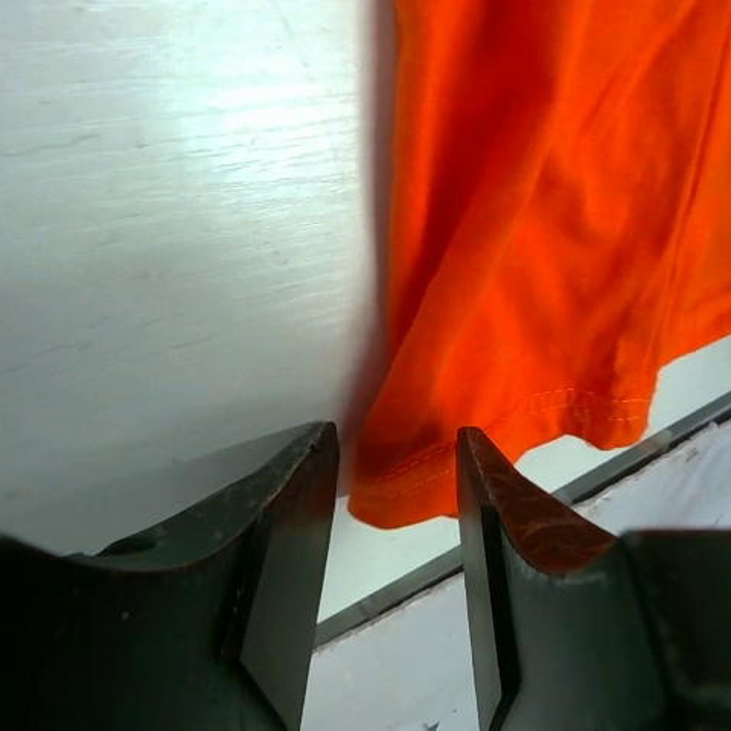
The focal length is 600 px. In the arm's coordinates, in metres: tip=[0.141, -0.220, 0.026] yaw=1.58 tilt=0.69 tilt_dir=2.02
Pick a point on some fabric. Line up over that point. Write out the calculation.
Fabric: at (608, 163)
Going straight down, the gripper lands at: (390, 434)
Gap right in the image ≈ 0.066 m
Gap up in the image ≈ 0.056 m
Image right, in the arm's axes = (cos(yaw), sin(yaw)) = (cos(1.58), sin(1.58)) = (-0.009, 1.000)
Image up, in the arm's axes = (-sin(yaw), cos(yaw)) = (-1.000, -0.009)
Move = gap right * image right + gap up * image up = 0.066 * (-0.009, 1.000) + 0.056 * (-1.000, -0.009) = (-0.057, 0.065) m
Target = tip + move = (0.141, -0.220) + (-0.057, 0.065) = (0.084, -0.155) m
Length of the move = sqrt((-0.057)^2 + 0.065^2) = 0.086 m
Lined up already (within 0.02 m)? 0.086 >= 0.02, so no
